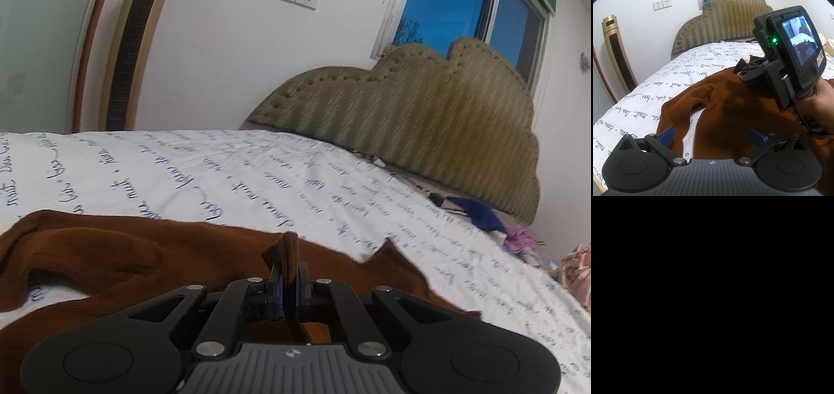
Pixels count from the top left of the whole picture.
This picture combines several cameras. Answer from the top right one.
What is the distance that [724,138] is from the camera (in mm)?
176

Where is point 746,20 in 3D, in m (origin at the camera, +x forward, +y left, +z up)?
(1.142, -0.450, 1.032)

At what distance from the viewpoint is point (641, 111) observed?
0.255 metres

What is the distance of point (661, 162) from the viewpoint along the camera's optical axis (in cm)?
5.4

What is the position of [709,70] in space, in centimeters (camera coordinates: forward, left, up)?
(39.5, 1.1, 10.7)

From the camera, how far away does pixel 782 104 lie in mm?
89

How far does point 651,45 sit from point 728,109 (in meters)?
0.990

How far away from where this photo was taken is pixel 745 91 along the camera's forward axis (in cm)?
26.0

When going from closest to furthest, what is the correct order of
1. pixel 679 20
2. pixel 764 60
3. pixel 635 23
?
pixel 764 60, pixel 635 23, pixel 679 20

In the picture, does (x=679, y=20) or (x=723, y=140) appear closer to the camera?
(x=723, y=140)

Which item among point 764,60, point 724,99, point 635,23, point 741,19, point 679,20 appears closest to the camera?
point 764,60

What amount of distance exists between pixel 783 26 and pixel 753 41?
1.178 metres

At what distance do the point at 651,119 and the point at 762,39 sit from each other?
26.2 centimetres

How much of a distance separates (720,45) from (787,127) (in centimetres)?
62.6

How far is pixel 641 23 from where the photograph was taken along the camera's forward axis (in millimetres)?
675

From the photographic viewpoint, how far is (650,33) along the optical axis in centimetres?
77.3

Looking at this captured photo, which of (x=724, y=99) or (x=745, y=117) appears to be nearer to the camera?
(x=745, y=117)

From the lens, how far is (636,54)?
78.6 cm

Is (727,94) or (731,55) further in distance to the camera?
(731,55)

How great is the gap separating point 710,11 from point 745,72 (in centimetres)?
112.9

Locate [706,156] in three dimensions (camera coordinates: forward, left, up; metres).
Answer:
(0.153, 0.008, -0.084)

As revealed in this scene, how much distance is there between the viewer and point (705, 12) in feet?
2.930

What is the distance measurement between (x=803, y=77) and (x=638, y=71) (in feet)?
3.737
